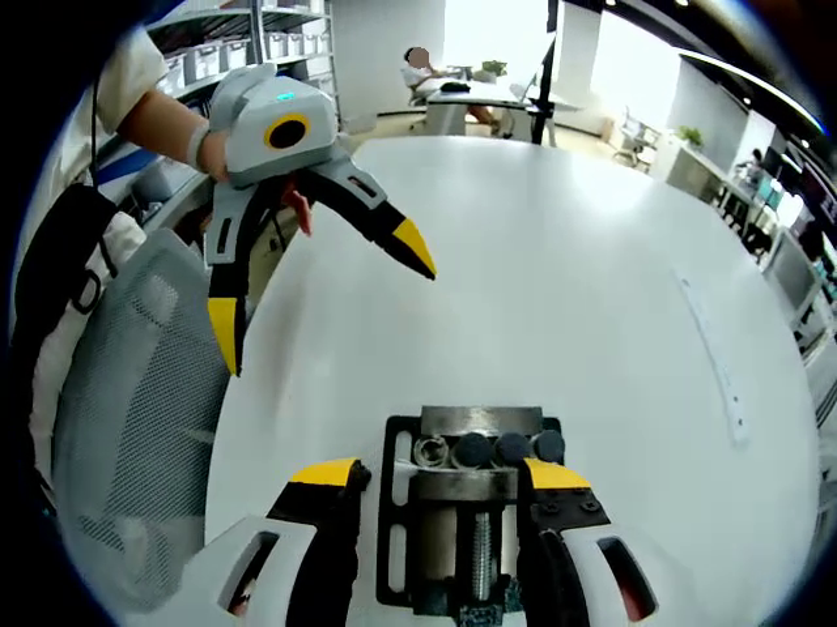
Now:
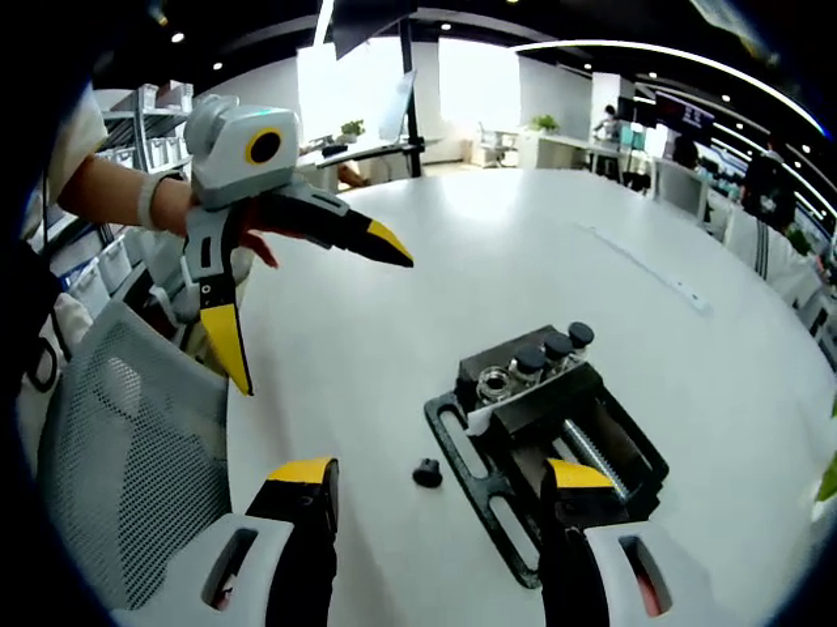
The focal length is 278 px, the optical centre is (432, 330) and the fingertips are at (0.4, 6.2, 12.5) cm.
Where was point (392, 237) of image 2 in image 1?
[420, 244]
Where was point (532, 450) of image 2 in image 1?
[439, 516]
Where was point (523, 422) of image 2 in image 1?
[437, 496]
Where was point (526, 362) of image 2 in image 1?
[466, 454]
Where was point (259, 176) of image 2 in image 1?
[283, 159]
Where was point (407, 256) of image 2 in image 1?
[430, 269]
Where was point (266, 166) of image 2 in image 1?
[289, 150]
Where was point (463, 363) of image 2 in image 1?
[427, 409]
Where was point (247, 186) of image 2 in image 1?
[271, 168]
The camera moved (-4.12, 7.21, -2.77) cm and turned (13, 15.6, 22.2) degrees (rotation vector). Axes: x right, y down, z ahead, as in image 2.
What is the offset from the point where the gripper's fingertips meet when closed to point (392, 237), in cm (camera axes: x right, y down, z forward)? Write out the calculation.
Same point in image 1: (420, 244)
Lens distortion: small
With the camera's turn undone = (420, 244) rotated by (-13, -15.6, -22.2) degrees = (324, 331)
Parallax in y = 331 - 237 = 94 px
Pixels from centre = 331 - 330 = 1 px
Depth = (focal length * move down - pixels from centre * move ahead) / parallax = (278 * 7.21 - 1 * (-2.77)) / 94 = (2004.38 - (-2.77)) / 94 = 2007.15 / 94 = 21.4 cm
Right of the camera ~ -3.1 cm
Down from the camera ~ -7.6 cm
From the fingertips = (right, down, depth) - fingertips = (-3.1, -7.6, 21.4) - (0.4, 6.2, 12.5) = (-3.5, -13.8, 8.9) cm
If I closed now, would that point be between the fingertips? no
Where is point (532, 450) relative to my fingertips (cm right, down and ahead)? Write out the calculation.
Same point in image 1: (439, 516)
Lens distortion: too large to triangulate
Depth ~ 14.8 cm
Right of the camera ~ 6.0 cm
Down from the camera ~ 7.2 cm
From the fingertips = (right, down, depth) - fingertips = (6.0, 7.2, 14.8) - (0.4, 6.2, 12.5) = (5.6, 1.0, 2.3) cm
If I closed now, would that point be between the fingertips? no
